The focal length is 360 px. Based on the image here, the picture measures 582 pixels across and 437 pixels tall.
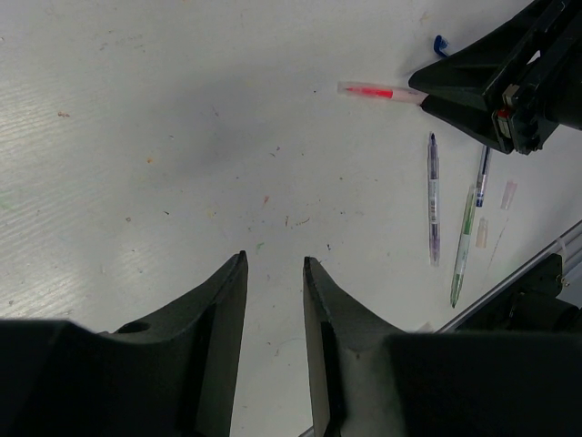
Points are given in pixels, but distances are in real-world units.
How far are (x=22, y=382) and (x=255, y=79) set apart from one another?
0.261m

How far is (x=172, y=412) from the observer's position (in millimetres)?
63

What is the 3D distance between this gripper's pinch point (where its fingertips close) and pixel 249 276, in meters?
0.156

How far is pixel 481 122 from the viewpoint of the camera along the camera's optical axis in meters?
0.291

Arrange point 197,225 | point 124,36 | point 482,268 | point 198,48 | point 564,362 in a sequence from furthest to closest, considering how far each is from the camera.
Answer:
point 482,268 > point 197,225 > point 198,48 > point 124,36 > point 564,362

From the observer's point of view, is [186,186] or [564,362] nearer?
[564,362]

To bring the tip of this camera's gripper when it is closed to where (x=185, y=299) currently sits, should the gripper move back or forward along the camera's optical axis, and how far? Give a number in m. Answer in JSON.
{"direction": "back", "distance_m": 0.053}

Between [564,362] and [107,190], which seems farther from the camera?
[107,190]

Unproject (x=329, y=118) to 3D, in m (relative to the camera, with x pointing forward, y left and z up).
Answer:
(0.299, -0.034, 0.086)

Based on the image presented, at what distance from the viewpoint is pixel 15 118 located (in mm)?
207

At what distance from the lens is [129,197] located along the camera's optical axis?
0.244 metres

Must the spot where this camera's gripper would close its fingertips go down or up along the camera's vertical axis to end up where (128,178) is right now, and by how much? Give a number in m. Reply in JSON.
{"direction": "up", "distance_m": 0.046}

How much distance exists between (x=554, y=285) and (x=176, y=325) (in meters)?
0.606

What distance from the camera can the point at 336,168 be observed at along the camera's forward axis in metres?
0.313

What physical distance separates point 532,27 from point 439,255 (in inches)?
9.24

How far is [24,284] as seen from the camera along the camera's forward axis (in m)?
0.228

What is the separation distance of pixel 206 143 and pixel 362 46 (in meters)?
0.156

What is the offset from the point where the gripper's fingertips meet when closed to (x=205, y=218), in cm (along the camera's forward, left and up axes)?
(12.2, 5.9, 1.9)

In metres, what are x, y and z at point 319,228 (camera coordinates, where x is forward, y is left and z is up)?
(0.321, -0.027, -0.007)

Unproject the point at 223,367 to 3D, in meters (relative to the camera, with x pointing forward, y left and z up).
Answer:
(0.094, 0.018, -0.039)

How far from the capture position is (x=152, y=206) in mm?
252

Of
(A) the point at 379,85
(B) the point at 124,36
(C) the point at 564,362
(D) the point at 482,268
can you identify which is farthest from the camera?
(D) the point at 482,268

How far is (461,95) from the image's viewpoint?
261 mm

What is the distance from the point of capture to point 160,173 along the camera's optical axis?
250mm

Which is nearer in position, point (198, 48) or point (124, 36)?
point (124, 36)

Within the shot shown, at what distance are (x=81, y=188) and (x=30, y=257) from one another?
5.4 centimetres

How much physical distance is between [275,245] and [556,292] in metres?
0.473
